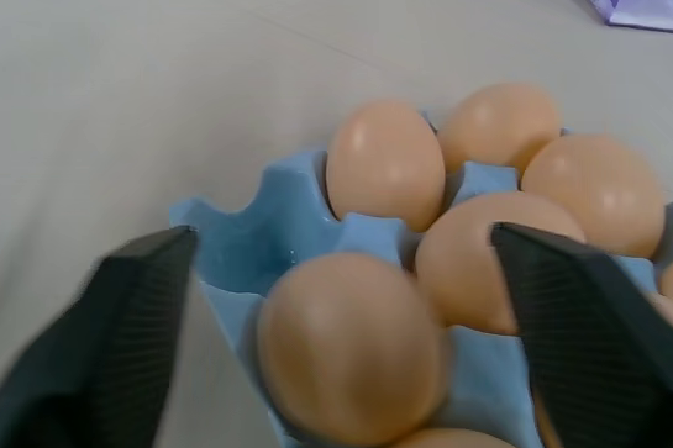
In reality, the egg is 4.2 centimeters wide.
